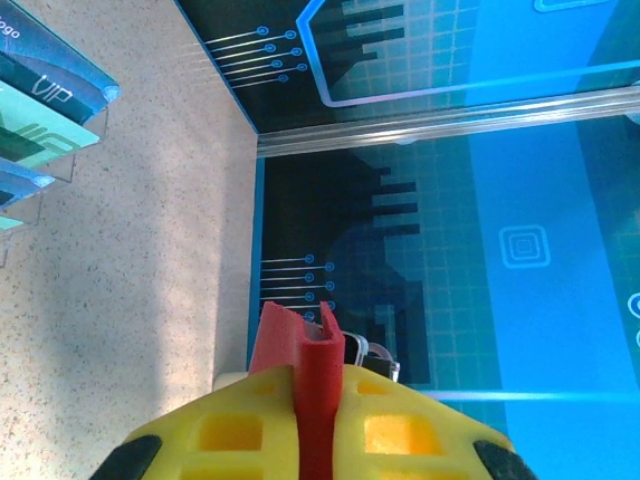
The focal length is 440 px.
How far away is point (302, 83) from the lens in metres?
0.774

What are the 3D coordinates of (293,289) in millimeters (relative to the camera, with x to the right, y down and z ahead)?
(-51, 95, 833)

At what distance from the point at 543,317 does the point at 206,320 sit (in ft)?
1.769

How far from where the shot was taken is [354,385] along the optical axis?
0.082 meters

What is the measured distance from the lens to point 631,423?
0.650m

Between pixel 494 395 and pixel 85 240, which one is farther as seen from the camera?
pixel 494 395

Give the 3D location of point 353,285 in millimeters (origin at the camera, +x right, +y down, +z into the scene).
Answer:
(62, 84, 812)

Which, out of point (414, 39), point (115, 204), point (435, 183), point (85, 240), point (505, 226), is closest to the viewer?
point (85, 240)

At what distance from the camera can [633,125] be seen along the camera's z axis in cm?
78.7

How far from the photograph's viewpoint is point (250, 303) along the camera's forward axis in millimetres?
780

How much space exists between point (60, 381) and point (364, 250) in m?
0.580

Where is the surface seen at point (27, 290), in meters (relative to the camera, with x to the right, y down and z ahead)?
(-0.214, 0.037, 0.311)

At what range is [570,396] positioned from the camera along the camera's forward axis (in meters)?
0.678

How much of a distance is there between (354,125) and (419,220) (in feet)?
0.776

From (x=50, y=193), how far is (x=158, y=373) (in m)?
0.226

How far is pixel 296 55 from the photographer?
2.328ft

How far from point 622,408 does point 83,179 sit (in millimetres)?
781

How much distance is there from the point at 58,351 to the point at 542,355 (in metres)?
0.679

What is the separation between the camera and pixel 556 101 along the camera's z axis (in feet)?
2.678

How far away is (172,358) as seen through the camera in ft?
1.629

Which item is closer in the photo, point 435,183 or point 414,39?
point 414,39

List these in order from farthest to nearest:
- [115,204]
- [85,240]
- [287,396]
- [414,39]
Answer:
[414,39] > [115,204] > [85,240] > [287,396]
